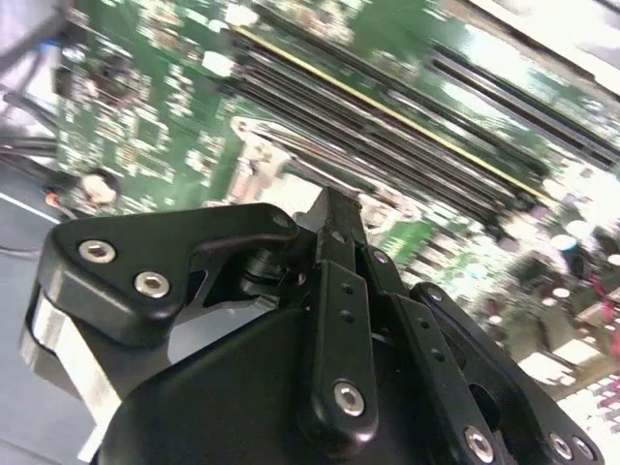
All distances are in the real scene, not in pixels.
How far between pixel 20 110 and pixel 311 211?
206mm

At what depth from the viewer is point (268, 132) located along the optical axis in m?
0.184

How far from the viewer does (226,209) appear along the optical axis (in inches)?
4.13

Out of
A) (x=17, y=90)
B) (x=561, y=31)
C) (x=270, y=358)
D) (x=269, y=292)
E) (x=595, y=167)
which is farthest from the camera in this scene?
(x=17, y=90)

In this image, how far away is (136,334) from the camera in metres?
0.068

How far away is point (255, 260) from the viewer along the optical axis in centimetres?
10.8

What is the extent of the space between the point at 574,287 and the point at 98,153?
27.0cm

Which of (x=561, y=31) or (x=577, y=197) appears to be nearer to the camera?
(x=561, y=31)

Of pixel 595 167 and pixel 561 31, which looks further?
pixel 595 167

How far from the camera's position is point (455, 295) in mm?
223

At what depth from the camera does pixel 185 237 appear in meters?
0.087

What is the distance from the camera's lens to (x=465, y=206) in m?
0.185

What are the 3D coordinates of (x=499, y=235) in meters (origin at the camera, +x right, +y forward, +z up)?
(0.088, 0.177, -0.003)

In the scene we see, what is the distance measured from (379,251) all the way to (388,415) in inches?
2.67

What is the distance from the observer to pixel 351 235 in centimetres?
13.6

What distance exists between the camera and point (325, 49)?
0.521 ft

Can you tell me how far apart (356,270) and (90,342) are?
7.9 cm

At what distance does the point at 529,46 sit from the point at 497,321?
0.501ft

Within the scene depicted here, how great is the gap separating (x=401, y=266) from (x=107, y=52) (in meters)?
0.186

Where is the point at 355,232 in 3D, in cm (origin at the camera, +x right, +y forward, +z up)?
(1.7, 14.1, -0.1)

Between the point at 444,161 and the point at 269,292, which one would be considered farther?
the point at 444,161

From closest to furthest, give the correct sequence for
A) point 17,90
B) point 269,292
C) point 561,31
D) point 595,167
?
1. point 269,292
2. point 561,31
3. point 595,167
4. point 17,90

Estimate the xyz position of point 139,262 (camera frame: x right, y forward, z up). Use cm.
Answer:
(-3.3, 7.5, -0.6)
